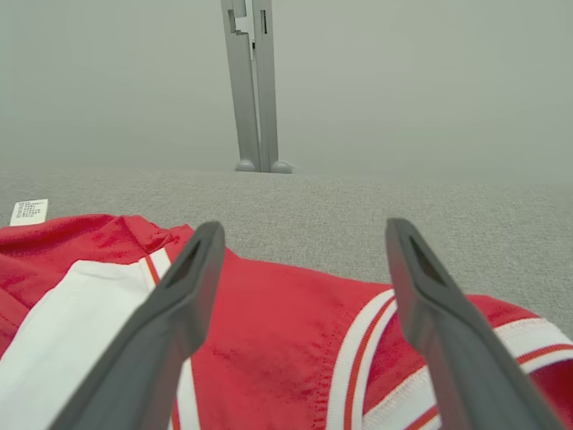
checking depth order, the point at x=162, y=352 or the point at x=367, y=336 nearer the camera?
The point at x=162, y=352
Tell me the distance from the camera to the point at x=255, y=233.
35 cm
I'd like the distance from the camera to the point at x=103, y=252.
32 cm
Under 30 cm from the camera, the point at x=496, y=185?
No
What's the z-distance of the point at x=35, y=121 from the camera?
81 cm
